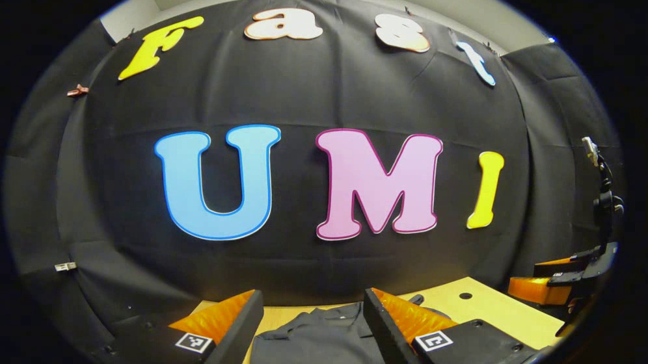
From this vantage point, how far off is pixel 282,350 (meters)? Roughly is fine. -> About 0.35m from the camera.
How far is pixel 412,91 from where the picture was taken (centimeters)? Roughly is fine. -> Roughly 49cm.
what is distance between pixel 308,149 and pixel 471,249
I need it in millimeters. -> Just about 658mm.
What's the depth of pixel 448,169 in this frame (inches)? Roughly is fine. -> 20in.
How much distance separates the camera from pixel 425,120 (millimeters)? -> 501mm or so.
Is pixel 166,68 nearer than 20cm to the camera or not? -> nope
